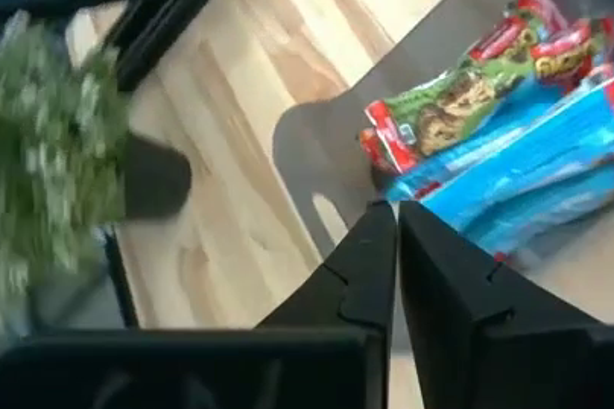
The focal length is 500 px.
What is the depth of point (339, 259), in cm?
7.7
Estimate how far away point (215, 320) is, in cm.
37.2
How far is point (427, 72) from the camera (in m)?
0.27
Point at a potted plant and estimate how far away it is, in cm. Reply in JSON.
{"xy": [11, 163], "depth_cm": 26.9}
